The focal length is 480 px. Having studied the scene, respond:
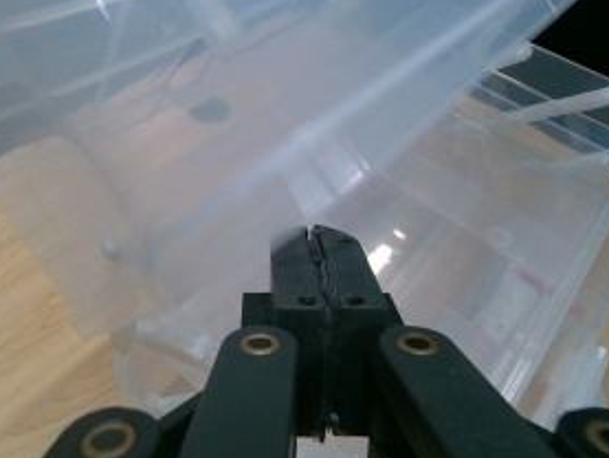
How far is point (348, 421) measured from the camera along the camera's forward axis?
0.083 m

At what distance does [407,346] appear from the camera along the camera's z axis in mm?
74

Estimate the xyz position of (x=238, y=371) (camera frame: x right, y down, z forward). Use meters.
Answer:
(-0.009, 0.020, 0.067)

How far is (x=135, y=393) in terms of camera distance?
12.11 inches

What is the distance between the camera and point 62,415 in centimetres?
29.2

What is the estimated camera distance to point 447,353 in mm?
72

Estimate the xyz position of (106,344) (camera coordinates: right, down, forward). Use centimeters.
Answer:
(-14.1, 8.2, 32.6)

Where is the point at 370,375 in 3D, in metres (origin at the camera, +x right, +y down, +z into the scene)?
(0.011, 0.025, 0.081)

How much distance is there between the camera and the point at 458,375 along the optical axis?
6.7cm

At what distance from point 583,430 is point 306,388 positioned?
40mm

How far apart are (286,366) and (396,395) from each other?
0.62 inches

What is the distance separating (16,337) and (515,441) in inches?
13.79

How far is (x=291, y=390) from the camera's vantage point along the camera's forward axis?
6.3cm

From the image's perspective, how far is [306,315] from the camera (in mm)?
81

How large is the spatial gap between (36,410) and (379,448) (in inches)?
11.59

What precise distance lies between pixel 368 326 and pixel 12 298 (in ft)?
1.123

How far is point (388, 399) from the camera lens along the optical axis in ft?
0.233

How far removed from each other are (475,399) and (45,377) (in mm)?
321
